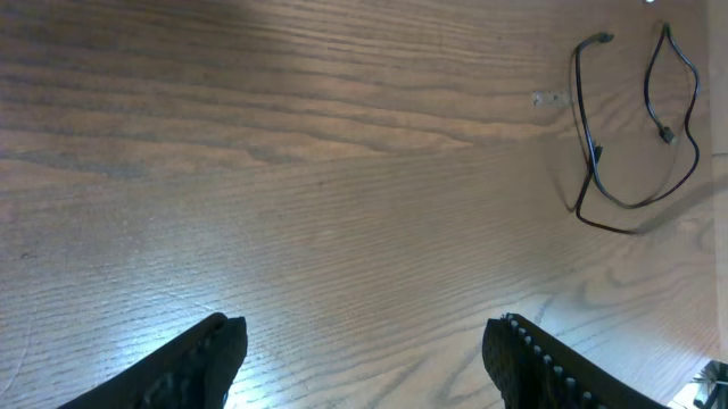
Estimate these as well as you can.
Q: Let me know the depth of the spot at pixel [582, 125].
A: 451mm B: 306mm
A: A
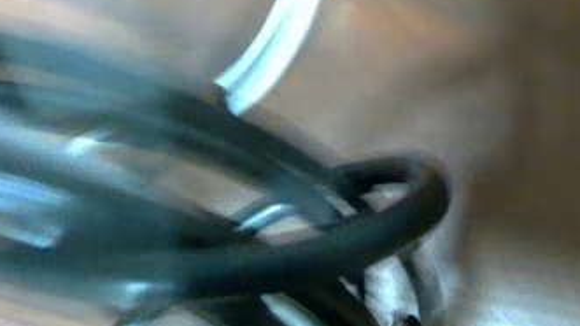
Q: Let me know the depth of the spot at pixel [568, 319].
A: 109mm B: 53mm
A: A
